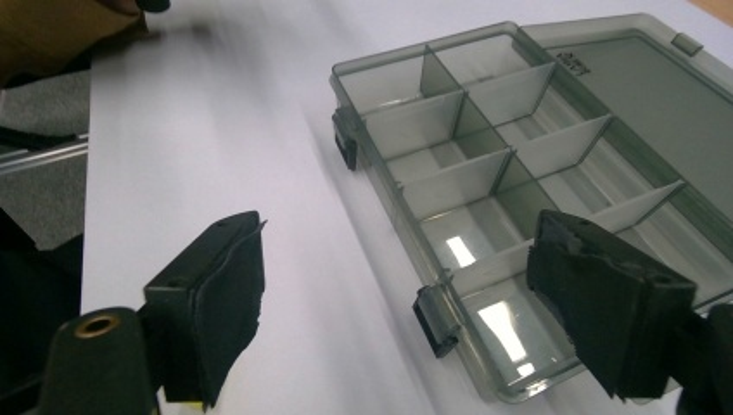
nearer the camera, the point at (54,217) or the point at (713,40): the point at (713,40)
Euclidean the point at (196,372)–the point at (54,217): 1256 mm
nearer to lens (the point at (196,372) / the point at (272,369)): the point at (196,372)
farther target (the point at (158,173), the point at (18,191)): the point at (18,191)
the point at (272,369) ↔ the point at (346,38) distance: 260 mm
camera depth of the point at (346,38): 315 mm
